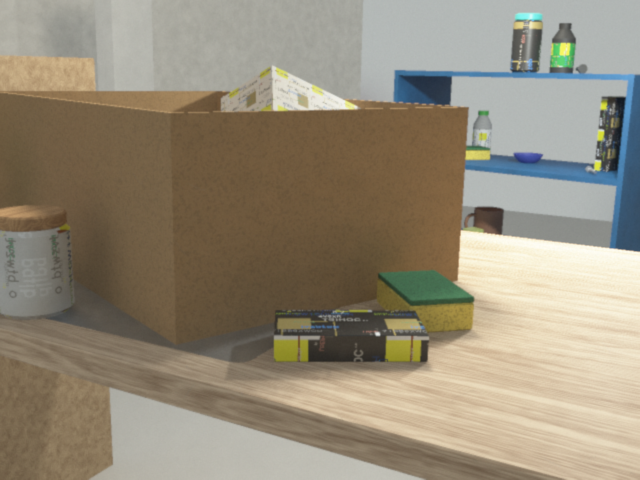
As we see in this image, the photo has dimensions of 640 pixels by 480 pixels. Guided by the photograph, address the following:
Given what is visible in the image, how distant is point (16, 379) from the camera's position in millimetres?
1526

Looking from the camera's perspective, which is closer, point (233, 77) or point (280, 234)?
point (280, 234)

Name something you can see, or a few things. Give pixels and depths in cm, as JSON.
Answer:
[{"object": "jar", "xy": [35, 262], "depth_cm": 75.8}, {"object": "sponge", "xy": [427, 299], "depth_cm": 75.1}]

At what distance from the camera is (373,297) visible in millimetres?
865

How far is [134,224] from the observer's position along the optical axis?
2.478 ft

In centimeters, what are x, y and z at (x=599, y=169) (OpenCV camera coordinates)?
(69.9, -17.6, 185.2)

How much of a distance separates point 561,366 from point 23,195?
2.494 feet

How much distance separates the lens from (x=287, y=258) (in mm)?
776

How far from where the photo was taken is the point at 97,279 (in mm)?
857

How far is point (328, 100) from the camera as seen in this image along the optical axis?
38.61 inches

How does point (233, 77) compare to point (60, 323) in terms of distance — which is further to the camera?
point (233, 77)

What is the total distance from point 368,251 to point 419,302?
119mm

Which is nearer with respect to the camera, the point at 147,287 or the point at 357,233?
the point at 147,287

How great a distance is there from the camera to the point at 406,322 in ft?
2.327

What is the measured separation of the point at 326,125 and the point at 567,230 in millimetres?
4198

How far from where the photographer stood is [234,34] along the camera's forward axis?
5005mm

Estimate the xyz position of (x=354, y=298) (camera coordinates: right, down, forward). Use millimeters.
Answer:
(39, 67, 846)

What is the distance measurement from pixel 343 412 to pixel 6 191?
2.475ft
